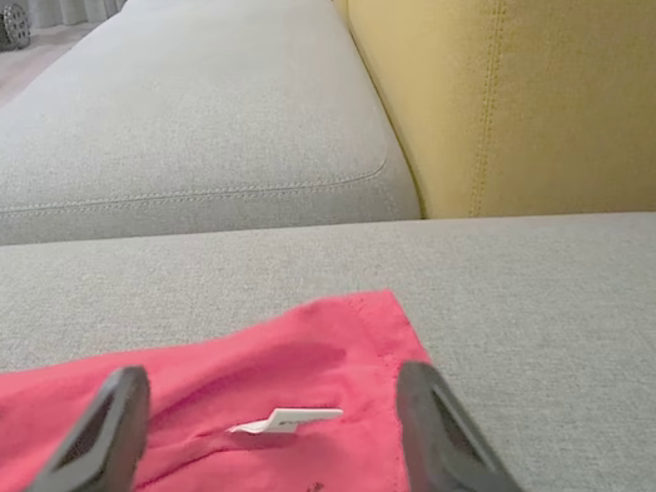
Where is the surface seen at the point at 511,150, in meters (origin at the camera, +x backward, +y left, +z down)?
(-0.563, -0.155, -0.079)

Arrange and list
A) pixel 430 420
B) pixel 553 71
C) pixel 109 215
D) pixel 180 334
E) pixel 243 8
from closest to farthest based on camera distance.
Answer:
pixel 430 420, pixel 180 334, pixel 553 71, pixel 109 215, pixel 243 8

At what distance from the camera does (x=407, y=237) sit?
0.427m

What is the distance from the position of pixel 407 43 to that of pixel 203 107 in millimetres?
242

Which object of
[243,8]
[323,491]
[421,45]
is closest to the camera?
[323,491]

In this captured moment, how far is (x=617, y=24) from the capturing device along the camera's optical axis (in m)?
0.506

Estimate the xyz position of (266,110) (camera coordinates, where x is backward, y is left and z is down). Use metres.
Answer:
(-0.725, 0.072, -0.152)

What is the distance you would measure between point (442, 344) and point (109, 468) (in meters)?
0.244

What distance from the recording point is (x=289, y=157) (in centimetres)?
64.4

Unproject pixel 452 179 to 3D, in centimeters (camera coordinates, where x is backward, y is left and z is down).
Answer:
(-61.8, -11.7, -6.1)

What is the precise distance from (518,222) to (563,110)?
0.439 ft

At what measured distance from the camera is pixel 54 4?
3497mm

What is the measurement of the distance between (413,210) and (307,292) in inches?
13.01

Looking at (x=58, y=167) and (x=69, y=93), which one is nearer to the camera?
(x=58, y=167)

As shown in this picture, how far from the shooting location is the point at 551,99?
1.760ft

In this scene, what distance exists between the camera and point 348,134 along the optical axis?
692 millimetres

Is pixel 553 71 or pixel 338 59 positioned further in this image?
pixel 338 59

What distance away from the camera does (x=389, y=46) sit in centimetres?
86.8

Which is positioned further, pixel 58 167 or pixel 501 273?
pixel 58 167

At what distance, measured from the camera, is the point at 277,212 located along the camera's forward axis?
0.615 m

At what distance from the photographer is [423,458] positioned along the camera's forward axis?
87 mm

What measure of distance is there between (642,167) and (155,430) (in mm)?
498

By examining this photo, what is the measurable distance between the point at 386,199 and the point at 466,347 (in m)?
0.351
